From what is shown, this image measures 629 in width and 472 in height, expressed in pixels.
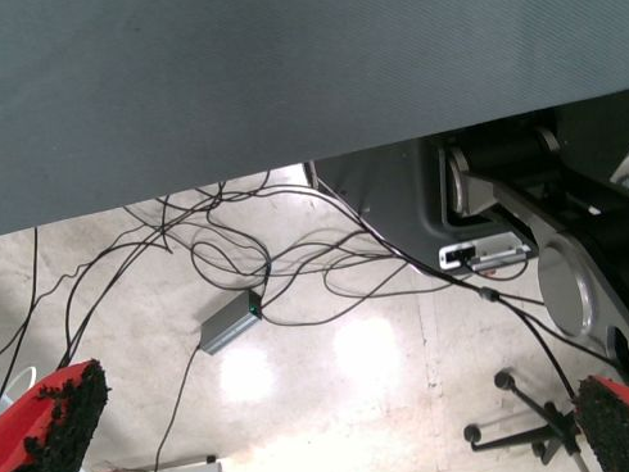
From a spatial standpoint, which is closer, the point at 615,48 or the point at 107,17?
the point at 107,17

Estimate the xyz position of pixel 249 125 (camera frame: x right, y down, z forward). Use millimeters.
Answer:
(-25, -42, 193)

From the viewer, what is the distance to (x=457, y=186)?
850 millimetres

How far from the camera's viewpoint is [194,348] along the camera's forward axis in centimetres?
153.1

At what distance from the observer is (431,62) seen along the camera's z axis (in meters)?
0.189

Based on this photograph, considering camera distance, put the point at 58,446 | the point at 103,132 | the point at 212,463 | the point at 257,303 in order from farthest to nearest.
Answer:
the point at 212,463, the point at 257,303, the point at 103,132, the point at 58,446

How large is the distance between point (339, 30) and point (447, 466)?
238.9 centimetres

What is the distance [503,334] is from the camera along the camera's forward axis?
66.04 inches

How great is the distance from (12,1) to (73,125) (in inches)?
1.66

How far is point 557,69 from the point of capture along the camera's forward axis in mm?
197

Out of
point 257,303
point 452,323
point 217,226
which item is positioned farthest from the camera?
point 452,323

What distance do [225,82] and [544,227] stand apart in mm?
521

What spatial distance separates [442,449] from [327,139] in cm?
220.3

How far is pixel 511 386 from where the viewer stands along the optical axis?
70.95 inches

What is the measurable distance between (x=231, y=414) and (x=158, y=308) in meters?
0.582

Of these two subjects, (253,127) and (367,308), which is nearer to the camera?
(253,127)

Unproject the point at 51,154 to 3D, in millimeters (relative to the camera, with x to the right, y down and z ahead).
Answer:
(-100, -31, 189)

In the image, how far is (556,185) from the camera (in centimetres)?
77.6

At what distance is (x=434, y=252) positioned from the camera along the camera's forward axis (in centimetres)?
98.8

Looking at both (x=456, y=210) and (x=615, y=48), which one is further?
(x=456, y=210)

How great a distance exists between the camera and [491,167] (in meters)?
0.822

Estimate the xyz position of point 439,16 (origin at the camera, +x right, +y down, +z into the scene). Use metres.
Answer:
(0.043, -0.076, 0.180)

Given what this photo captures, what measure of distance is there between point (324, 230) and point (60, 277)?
28.07 inches
